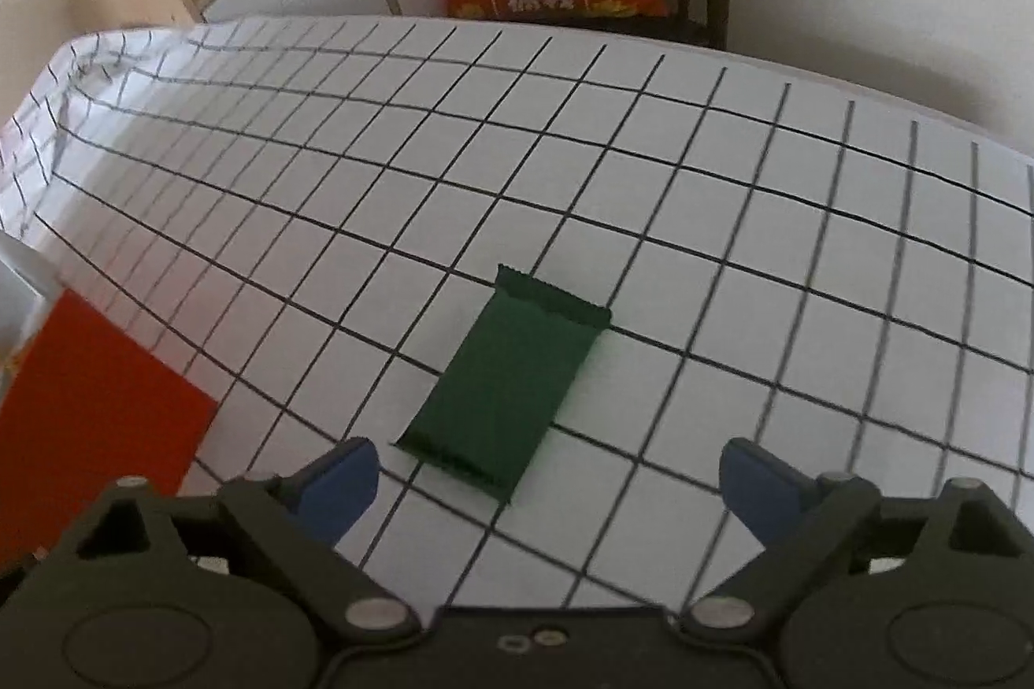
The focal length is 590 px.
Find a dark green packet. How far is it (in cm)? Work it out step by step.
Position in the image: (483, 420)
Edges: (451, 473), (557, 288)
Apparent size = sqrt((557 - 451)**2 + (473 - 288)**2) = 213 px
Actual size ~ 8.5 cm
Distance = focal length * actual size / apparent size = 590 * 8.5 / 213 = 23.5 cm
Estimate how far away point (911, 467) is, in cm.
18.6
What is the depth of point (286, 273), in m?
0.288
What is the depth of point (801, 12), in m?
0.816
